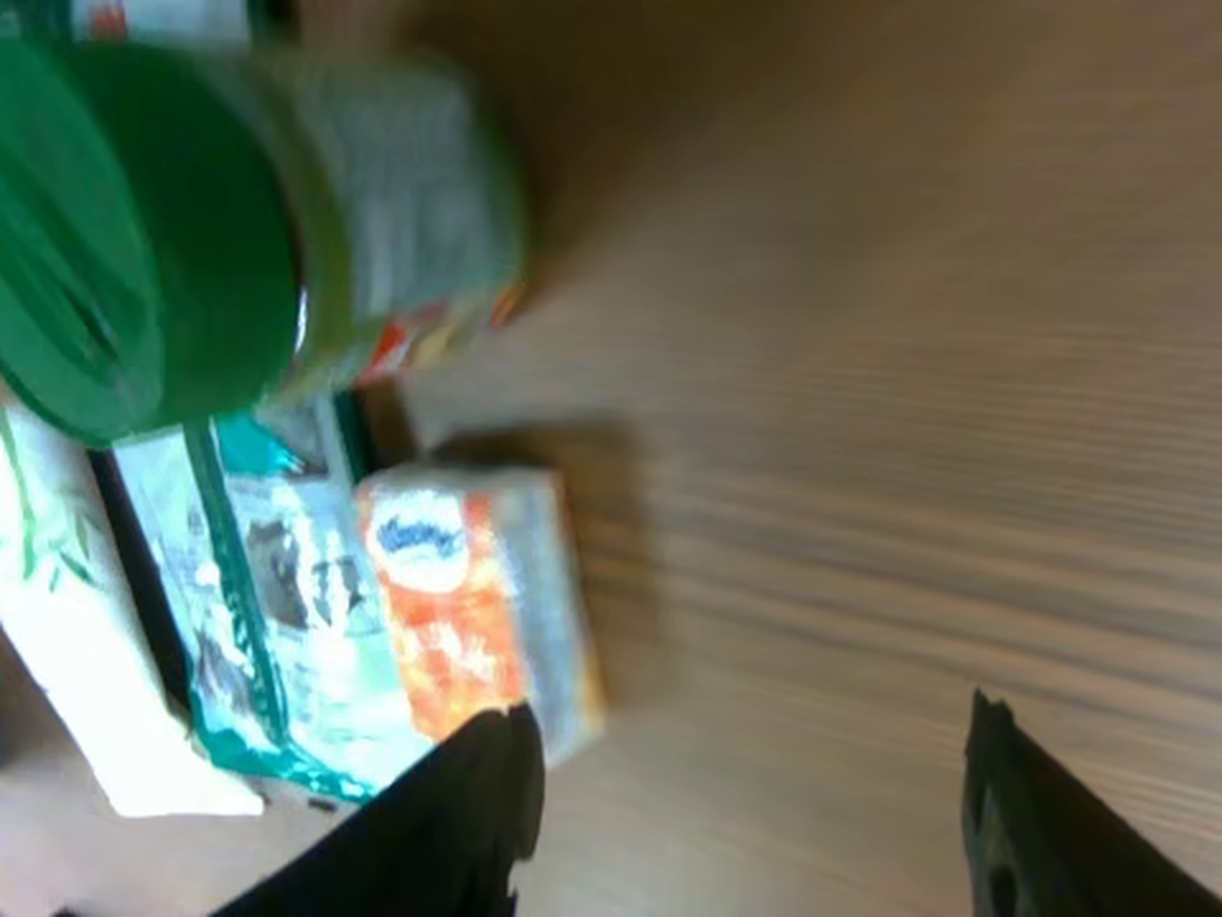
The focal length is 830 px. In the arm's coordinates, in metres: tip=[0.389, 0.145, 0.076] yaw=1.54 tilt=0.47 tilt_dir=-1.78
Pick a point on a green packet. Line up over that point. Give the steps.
Green packet: pixel (240, 485)
Going straight down, the gripper lands at: (917, 502)
Error right in the picture ~ -0.195 m
Error up in the picture ~ -0.026 m (as if seen from straight overhead; perspective puts the point's pixel above the landing spot)
Picture right, in the arm's axes = (cos(yaw), sin(yaw)) = (cos(1.54), sin(1.54)) = (0.031, 1.000)
Picture up, in the arm's axes = (-sin(yaw), cos(yaw)) = (-1.000, 0.031)
Move = error right * picture right + error up * picture up = -0.195 * (0.031, 1.000) + (-0.026) * (-1.000, 0.031) = (0.020, -0.196) m
Target = tip + move = (0.389, 0.145) + (0.020, -0.196) = (0.409, -0.051) m
Distance to move = sqrt(0.020**2 + (-0.196)**2) = 0.197 m
Lined up before the move (within 0.02 m)? 0.197 >= 0.02, so no
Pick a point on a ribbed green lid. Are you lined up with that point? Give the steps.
Ribbed green lid: pixel (105, 220)
Going straight down, the gripper lands at: (917, 502)
Error right in the picture ~ -0.100 m
Error up in the picture ~ 0.057 m
Picture right, in the arm's axes = (cos(yaw), sin(yaw)) = (cos(1.54), sin(1.54)) = (0.031, 1.000)
Picture up, in the arm's axes = (-sin(yaw), cos(yaw)) = (-1.000, 0.031)
Move = error right * picture right + error up * picture up = -0.100 * (0.031, 1.000) + 0.057 * (-1.000, 0.031) = (-0.060, -0.098) m
Target = tip + move = (0.389, 0.145) + (-0.060, -0.098) = (0.329, 0.047) m
Distance to move = sqrt((-0.060)**2 + (-0.098)**2) = 0.115 m
Lined up (within 0.02 m)? 0.115 >= 0.02, so no
